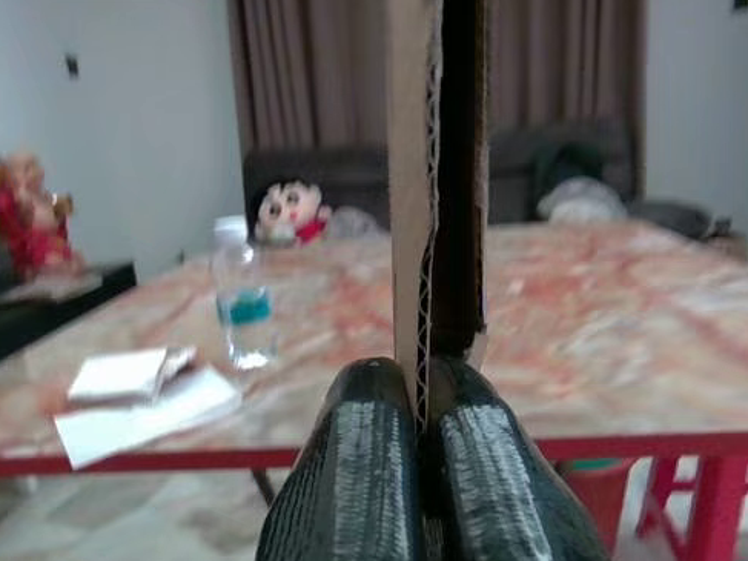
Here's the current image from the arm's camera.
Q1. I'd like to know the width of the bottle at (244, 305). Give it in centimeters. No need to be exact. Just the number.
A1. 5

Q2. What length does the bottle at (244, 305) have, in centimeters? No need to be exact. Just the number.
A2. 14

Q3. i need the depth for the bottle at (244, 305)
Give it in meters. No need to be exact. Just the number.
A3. 0.55

